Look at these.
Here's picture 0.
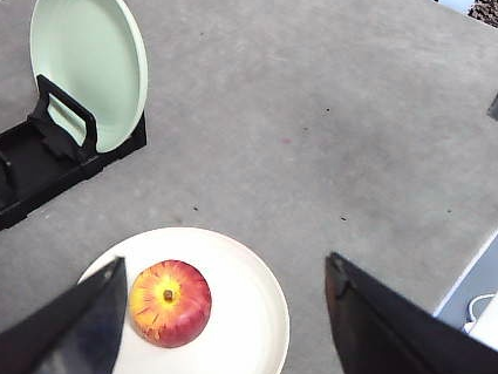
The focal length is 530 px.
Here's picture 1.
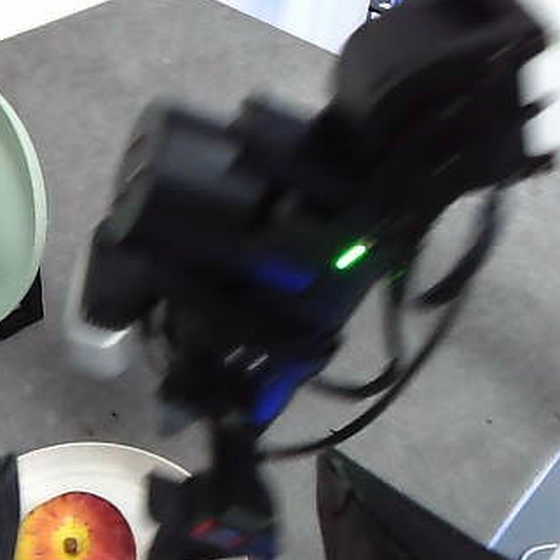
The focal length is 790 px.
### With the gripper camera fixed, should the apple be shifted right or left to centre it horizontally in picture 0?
right

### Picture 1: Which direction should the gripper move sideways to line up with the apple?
left

